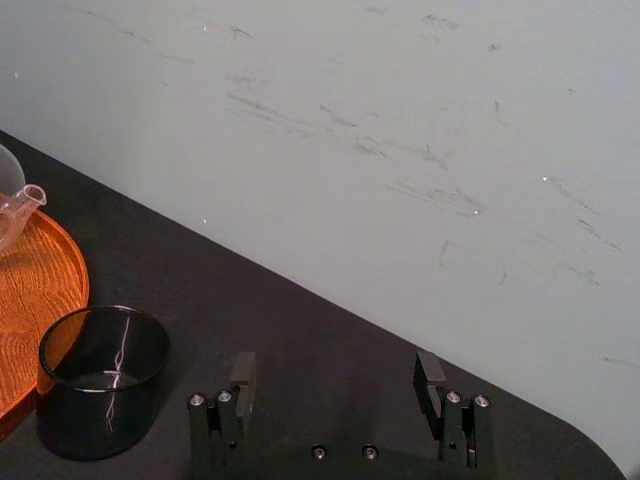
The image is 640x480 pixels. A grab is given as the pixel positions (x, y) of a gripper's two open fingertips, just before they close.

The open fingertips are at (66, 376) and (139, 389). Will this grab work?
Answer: No

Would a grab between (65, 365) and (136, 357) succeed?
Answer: No

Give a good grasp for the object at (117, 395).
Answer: [[13, 380], [180, 378]]

